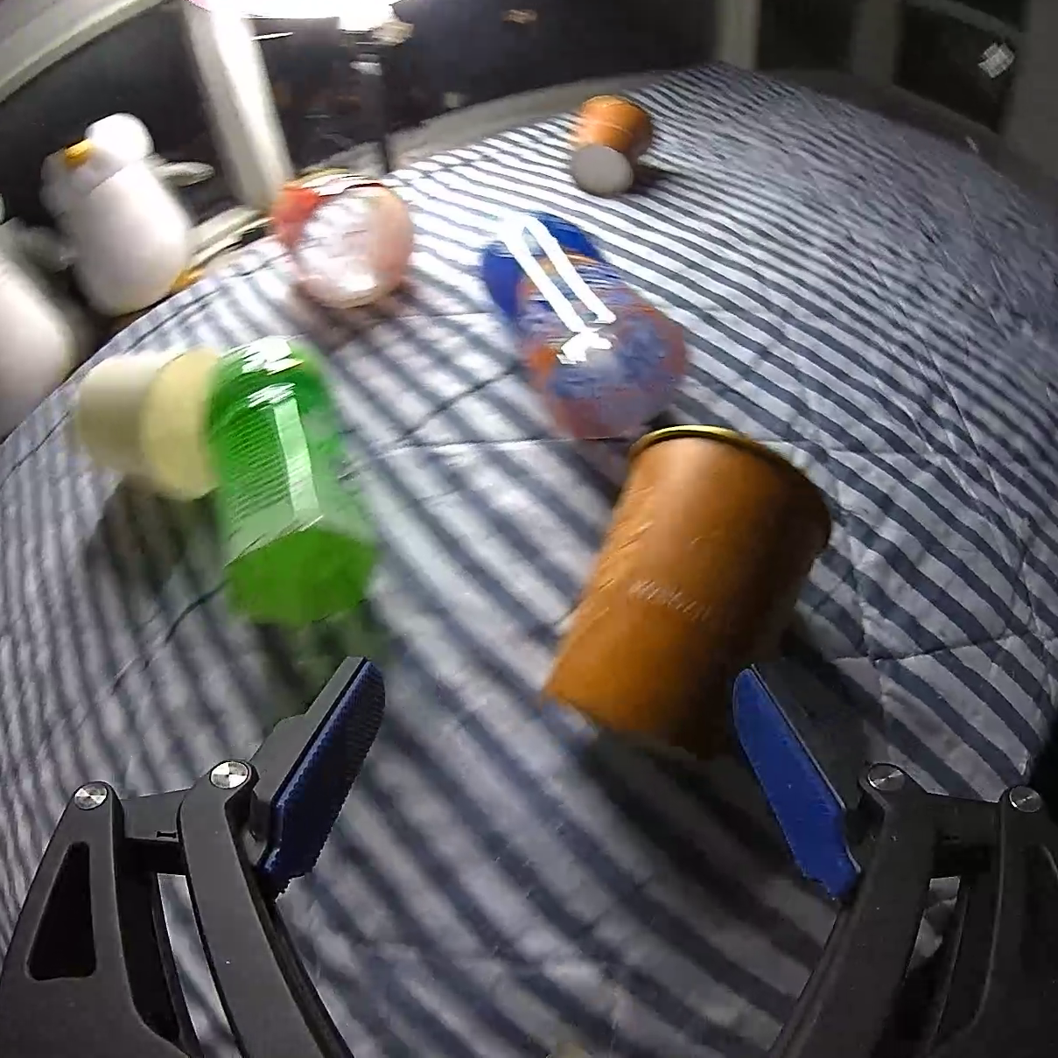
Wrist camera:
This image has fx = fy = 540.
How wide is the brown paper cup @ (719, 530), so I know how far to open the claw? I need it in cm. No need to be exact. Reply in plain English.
About 6 centimeters.

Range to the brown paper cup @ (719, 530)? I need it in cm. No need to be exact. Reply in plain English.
Roughly 14 centimeters from the viewpoint.

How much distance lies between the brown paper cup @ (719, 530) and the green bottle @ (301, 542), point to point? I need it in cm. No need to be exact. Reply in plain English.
roughly 13 centimeters

